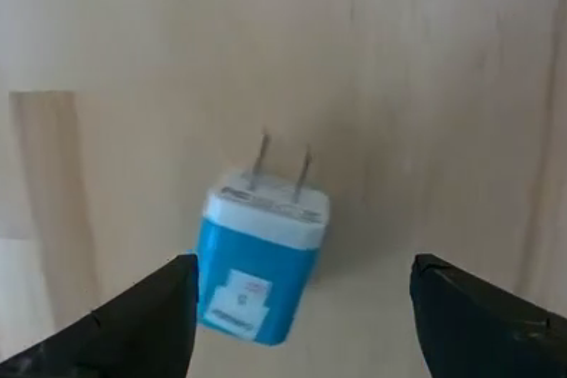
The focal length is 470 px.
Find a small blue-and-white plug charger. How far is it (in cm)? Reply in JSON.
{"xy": [265, 214], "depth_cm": 11.6}
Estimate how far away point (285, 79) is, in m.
0.136
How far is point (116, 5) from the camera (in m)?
0.137
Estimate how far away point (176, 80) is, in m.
0.141
